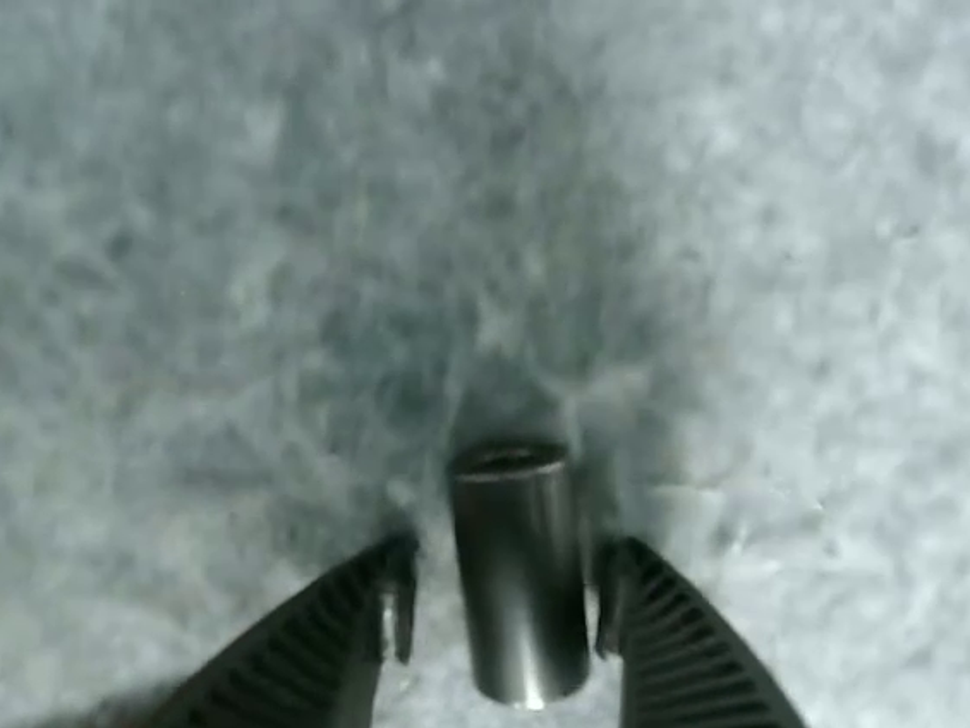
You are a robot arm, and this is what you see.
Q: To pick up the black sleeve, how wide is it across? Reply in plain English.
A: In reality, the black sleeve is 1.6 cm wide.
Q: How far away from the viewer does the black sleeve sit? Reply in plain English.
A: In this image, the depth of the black sleeve is roughly 9.5 cm.
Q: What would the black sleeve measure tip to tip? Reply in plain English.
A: The overall length of the black sleeve works out to 3.4 cm.
